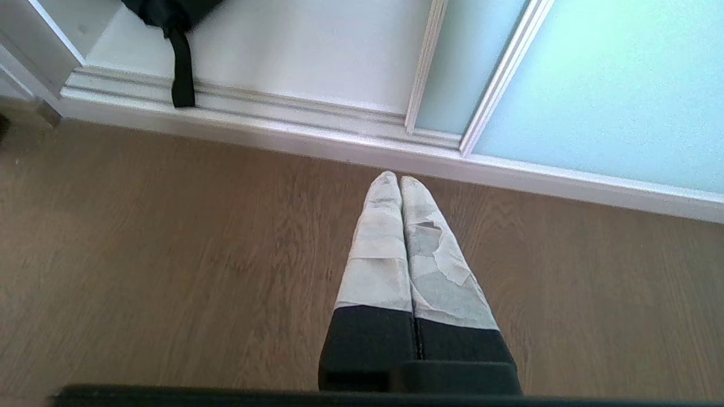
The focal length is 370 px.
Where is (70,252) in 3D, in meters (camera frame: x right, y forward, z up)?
(-0.587, 0.714, -0.092)

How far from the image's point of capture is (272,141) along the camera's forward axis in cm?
82.4

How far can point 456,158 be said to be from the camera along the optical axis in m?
0.788

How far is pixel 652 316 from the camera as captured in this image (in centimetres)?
75.7

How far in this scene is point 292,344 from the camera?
0.675 m

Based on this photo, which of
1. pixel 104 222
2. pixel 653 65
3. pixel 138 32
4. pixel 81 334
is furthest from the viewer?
pixel 138 32

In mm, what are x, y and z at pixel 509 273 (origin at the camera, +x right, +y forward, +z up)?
(305, 769, -142)

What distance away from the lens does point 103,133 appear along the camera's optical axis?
0.835 m

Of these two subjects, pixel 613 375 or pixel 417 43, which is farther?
pixel 417 43

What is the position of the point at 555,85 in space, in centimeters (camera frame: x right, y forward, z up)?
(30.4, 57.5, 19.3)

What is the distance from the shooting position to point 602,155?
71.2cm

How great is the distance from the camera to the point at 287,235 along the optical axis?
2.505 feet

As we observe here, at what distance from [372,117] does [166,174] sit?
47.6 cm

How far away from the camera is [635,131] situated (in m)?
0.642

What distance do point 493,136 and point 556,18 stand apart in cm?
26.2

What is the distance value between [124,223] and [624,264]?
1.081 m

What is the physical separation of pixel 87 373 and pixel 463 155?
819 millimetres

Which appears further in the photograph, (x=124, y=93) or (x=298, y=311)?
(x=124, y=93)

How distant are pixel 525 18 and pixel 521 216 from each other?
0.459m

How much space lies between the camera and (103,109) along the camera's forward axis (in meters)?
0.809

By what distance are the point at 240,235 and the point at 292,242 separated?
11.1cm

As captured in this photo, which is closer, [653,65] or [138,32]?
[653,65]

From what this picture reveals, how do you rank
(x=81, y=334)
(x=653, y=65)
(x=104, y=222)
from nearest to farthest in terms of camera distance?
(x=653, y=65), (x=81, y=334), (x=104, y=222)
